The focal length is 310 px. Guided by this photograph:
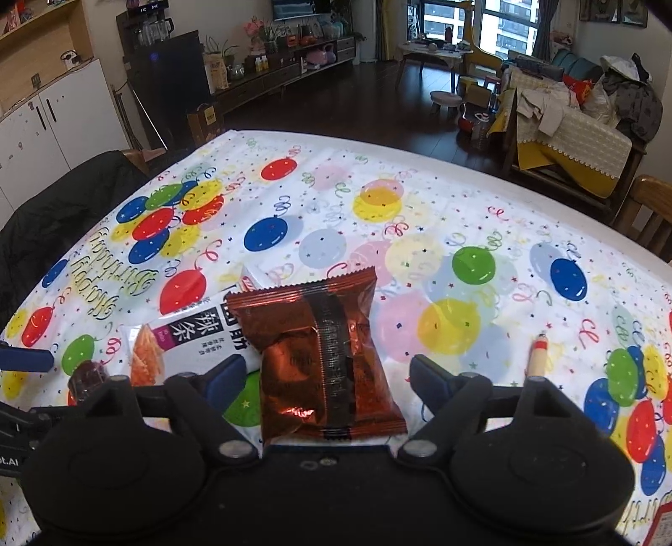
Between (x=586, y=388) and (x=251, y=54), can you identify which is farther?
(x=251, y=54)

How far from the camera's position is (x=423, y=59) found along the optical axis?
7.887 ft

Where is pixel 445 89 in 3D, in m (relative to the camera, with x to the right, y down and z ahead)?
(1.192, -2.033, 2.609)

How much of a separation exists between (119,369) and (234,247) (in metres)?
0.143

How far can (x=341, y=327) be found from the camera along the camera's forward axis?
0.148 meters

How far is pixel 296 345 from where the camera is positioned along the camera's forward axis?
14.7 cm

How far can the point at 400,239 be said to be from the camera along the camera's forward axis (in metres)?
0.258

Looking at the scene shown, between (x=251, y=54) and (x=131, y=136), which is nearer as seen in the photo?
(x=131, y=136)

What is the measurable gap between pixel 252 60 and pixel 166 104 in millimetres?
1099

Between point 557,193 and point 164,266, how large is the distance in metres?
1.962

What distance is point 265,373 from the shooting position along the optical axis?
5.93 inches

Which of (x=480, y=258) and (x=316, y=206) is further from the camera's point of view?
(x=316, y=206)

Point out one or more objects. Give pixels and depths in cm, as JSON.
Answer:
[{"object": "copper foil packet", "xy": [323, 353], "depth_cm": 14.5}, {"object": "balloon tablecloth", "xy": [420, 218], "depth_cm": 27.3}]

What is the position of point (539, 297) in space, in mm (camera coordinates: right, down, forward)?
(169, 8, 212)

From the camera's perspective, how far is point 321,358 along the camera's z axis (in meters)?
0.144

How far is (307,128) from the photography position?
6.730ft

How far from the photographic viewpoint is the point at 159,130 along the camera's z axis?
1.755m

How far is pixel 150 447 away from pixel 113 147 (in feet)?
6.680
